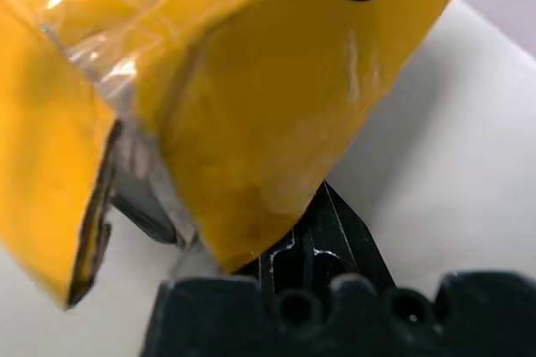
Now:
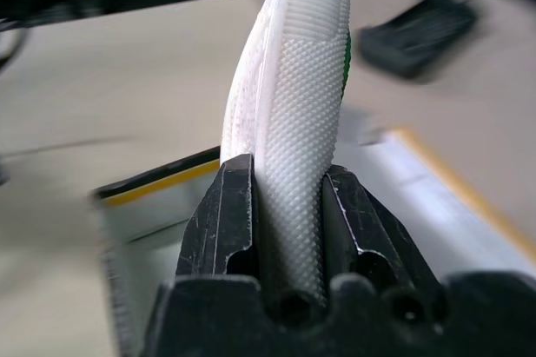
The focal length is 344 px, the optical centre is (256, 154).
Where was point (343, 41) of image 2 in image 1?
moved
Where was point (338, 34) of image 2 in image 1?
moved
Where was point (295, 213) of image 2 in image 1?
moved
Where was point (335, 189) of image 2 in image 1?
on the gripper
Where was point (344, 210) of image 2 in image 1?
on the gripper
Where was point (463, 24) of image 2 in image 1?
out of view
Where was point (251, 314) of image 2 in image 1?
on the gripper
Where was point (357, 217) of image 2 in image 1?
on the gripper
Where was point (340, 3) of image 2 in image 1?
moved
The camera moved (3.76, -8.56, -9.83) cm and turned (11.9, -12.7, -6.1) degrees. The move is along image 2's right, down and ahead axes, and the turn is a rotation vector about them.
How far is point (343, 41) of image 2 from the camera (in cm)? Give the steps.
Match in image 1: it moved, so can't triangulate
Depth ≈ 9.8 cm
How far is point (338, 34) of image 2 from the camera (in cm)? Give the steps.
Match in image 1: it moved, so can't triangulate
Depth ≈ 9.7 cm
